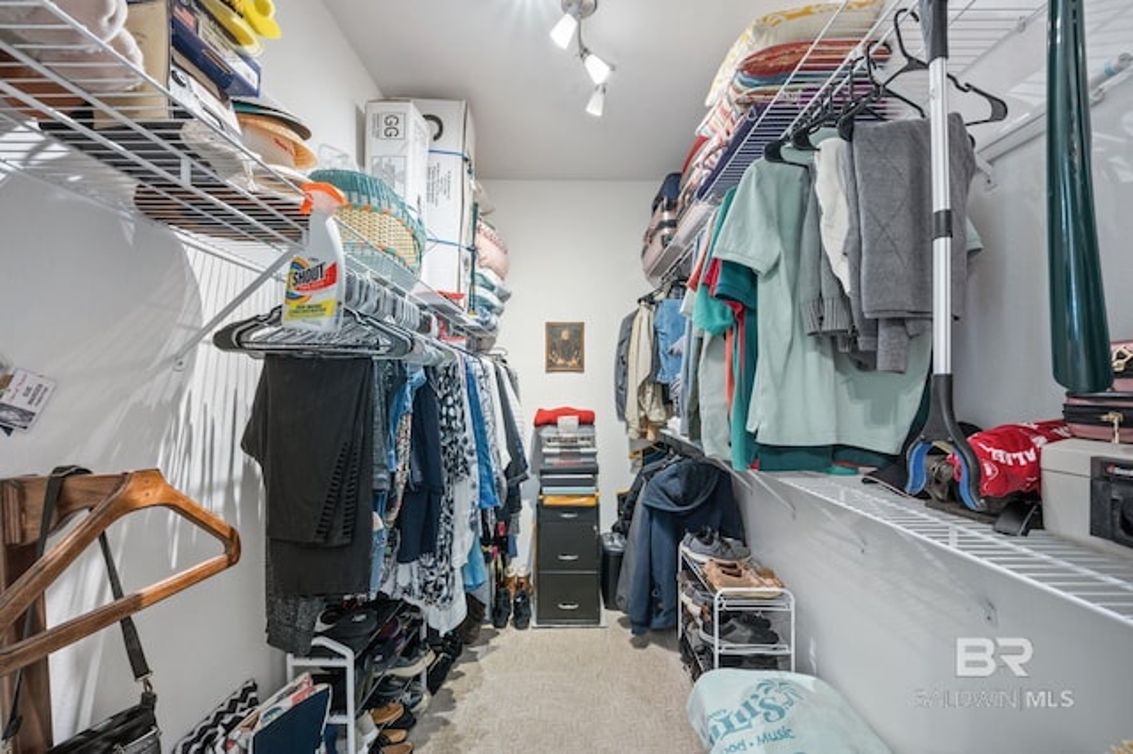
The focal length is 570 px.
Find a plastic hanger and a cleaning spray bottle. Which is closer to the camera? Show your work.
Plastic hanger: at (317, 342), depth ≈ 116.1 cm
Cleaning spray bottle: at (317, 266), depth ≈ 95.2 cm
Compare the depths: 95.2 < 116.1
Closer: cleaning spray bottle
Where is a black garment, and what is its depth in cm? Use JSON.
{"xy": [316, 473], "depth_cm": 112.0}
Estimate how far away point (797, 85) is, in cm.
122.1
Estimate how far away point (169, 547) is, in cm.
108.9
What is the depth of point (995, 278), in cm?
101.6
